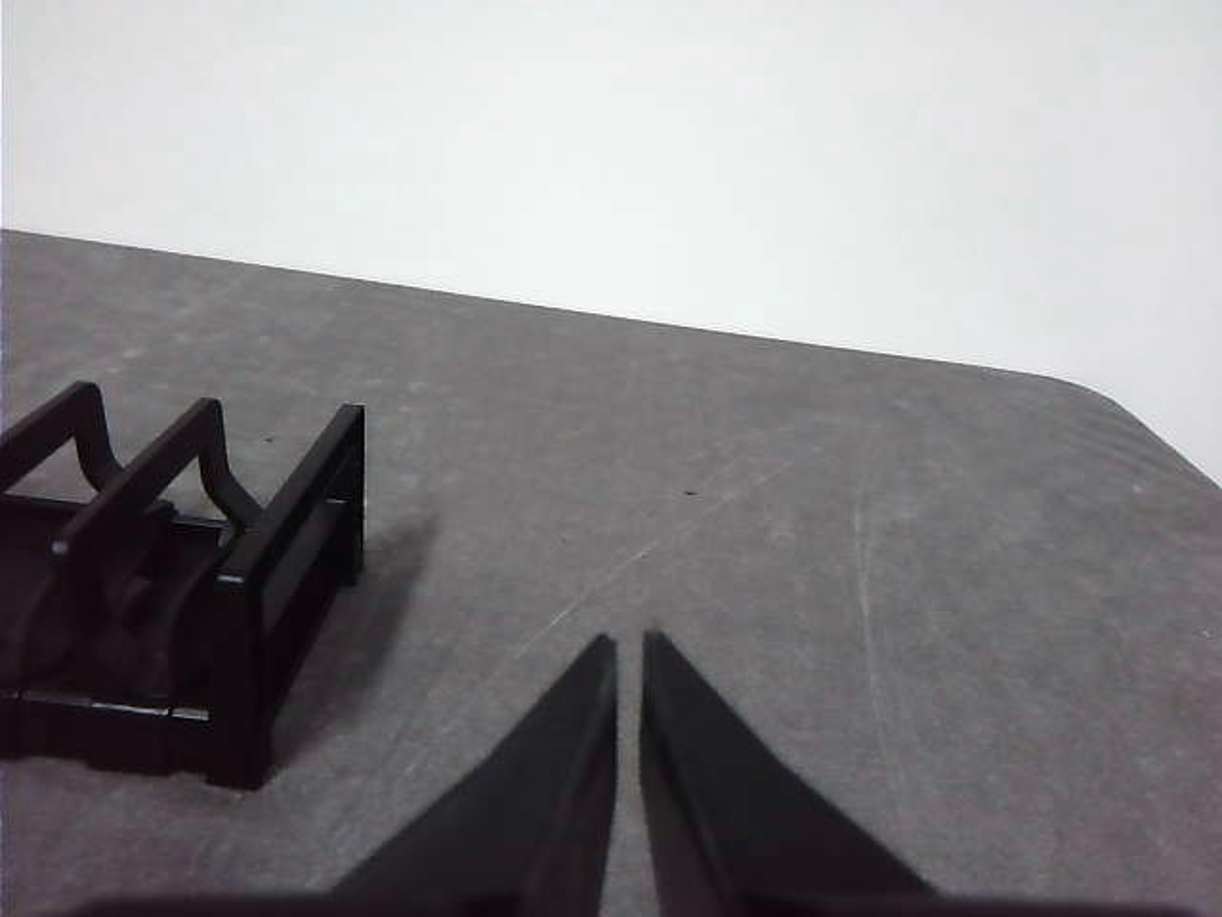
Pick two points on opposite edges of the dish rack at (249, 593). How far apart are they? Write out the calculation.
True size ≈ 12.6 cm
Edges: (158, 774), (189, 407)
Apparent size = √((189 - 158)² + (774 - 407)²) = 368 px
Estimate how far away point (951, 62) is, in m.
0.65
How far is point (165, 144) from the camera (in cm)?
67.9
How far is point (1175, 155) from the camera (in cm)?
67.0
